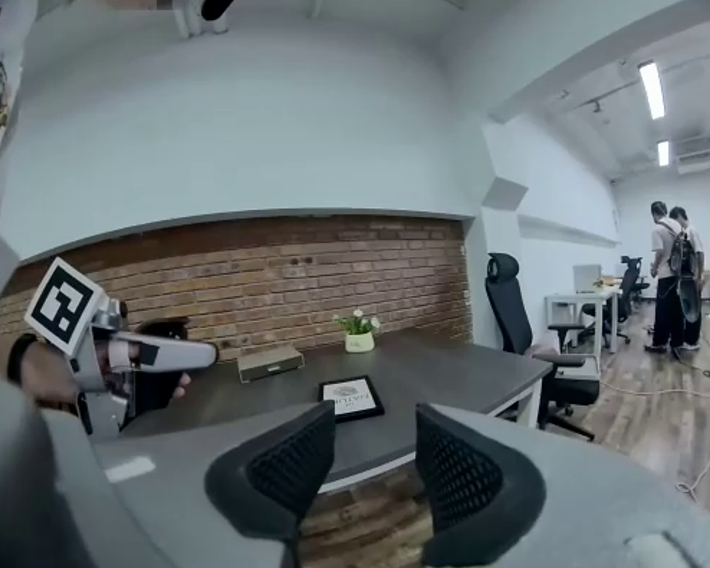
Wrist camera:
Taking depth into account, the surface at (x=462, y=335) and the surface at (x=397, y=340) are 62.7 centimeters apart.
Relative to the camera, the surface at (x=383, y=144) sits at a depth of 108.8 centimeters.
The surface at (x=475, y=153) lies at a distance from the surface at (x=383, y=411) of about 150.5 centimeters.
In this photo, of the surface at (x=245, y=210) and the surface at (x=383, y=411), the more distant one is the surface at (x=245, y=210).
The surface at (x=203, y=324) sits 91.3 centimeters from the camera.
The vector from the surface at (x=383, y=144) to the surface at (x=245, y=210) has a length of 78.9 centimeters.
